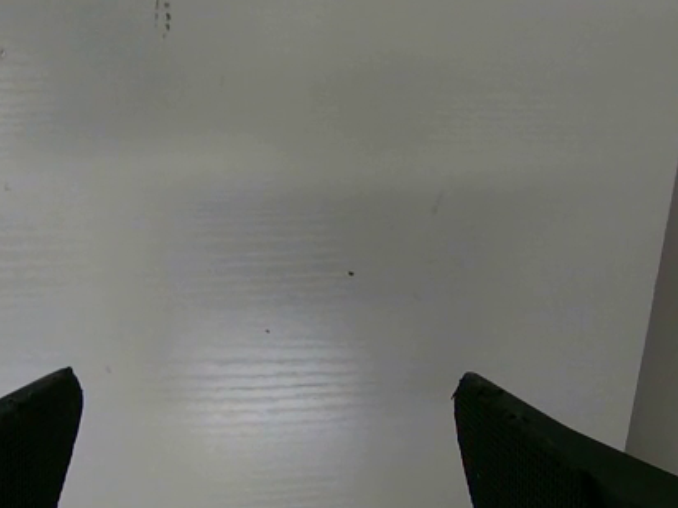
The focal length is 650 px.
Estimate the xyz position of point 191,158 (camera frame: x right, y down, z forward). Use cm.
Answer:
(-5.6, -3.6, 24.5)

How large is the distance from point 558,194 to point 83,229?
0.665 ft

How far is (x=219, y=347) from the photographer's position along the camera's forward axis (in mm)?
265

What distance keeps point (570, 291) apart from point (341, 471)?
0.447 ft

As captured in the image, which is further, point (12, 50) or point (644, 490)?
point (12, 50)

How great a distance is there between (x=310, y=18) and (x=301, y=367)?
140 millimetres

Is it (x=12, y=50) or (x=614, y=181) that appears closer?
(x=12, y=50)

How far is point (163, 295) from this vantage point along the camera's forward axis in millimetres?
253

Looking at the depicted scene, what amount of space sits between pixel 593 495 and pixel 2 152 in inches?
8.64

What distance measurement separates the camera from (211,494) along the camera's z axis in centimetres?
27.9

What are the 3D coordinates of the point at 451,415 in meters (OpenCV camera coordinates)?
(0.053, 0.077, 0.307)

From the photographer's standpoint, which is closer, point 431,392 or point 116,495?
point 116,495

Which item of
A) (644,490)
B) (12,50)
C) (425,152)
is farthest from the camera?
(425,152)

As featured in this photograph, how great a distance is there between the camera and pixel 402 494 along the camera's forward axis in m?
0.309

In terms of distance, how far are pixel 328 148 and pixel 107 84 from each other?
86 millimetres

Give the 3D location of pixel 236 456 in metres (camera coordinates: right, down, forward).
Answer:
(-0.046, 0.090, 0.278)

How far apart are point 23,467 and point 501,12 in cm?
24.1

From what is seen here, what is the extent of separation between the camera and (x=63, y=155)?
23.1 centimetres

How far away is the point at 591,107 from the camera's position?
0.292m

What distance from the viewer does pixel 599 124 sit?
29.5 cm

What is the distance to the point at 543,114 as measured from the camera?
286 millimetres

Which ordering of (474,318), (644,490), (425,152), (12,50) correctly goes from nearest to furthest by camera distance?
(644,490) < (12,50) < (425,152) < (474,318)

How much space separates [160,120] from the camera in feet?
0.784
